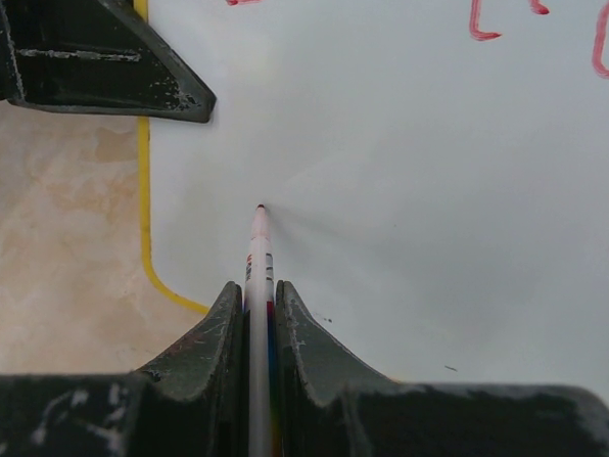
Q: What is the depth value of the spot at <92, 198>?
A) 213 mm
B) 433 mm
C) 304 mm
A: C
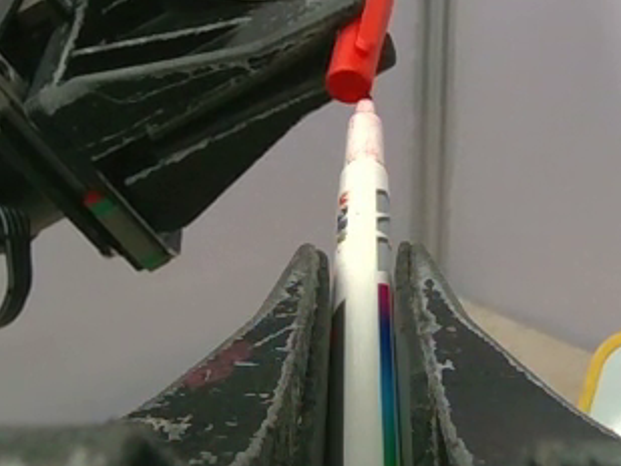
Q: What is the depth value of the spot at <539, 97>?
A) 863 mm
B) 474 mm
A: A
